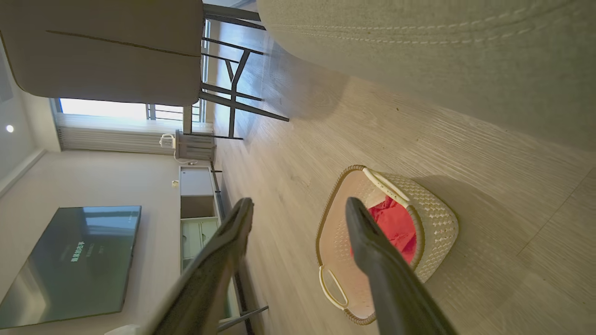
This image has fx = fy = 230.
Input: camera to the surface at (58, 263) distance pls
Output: 158.2 centimeters
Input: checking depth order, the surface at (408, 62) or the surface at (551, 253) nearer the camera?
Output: the surface at (408, 62)
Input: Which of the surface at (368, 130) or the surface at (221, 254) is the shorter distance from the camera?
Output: the surface at (221, 254)
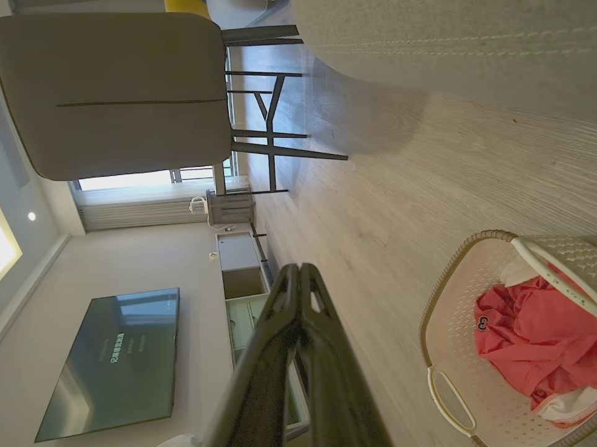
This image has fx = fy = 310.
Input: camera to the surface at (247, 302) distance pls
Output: 217.8 centimeters
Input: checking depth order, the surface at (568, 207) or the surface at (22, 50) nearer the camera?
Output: the surface at (568, 207)
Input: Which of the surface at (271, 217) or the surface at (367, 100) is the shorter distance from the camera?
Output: the surface at (367, 100)
